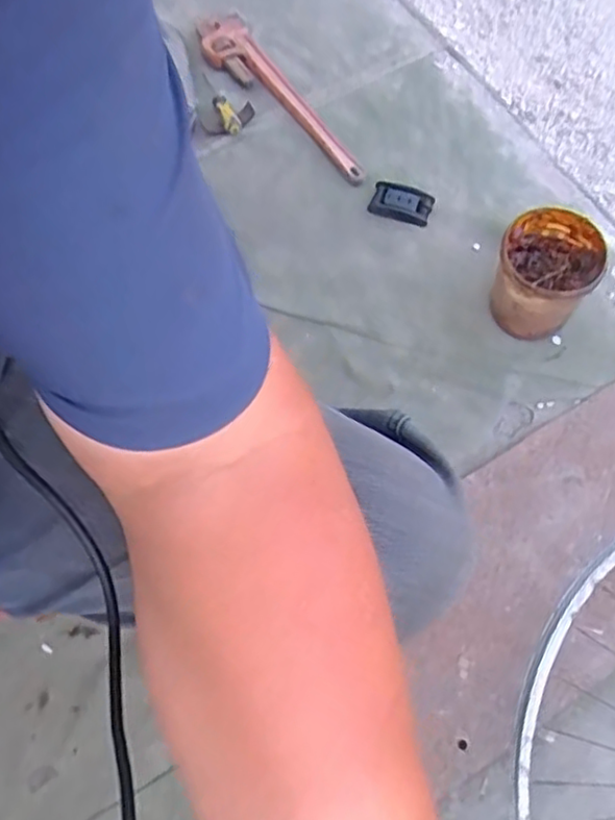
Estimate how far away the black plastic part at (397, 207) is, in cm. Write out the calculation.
Endpoints: (372, 196), (431, 212)
Real size ≈ 8.9 cm
Size in pixels = √((431 − 372)² + (212 − 196)²) = 61 px
Focal length ≈ 680 px
Distance = focal length × real size / size in pixels = 680 × 8.9 / 61 = 99.2 cm
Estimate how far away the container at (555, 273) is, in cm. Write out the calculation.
Endpoints: (548, 206), (548, 337)
Real size ≈ 16.8 cm
Size in pixels = 337 − 206 = 131 px
Distance = focal length × real size / size in pixels = 680 × 16.8 / 131 = 87.2 cm
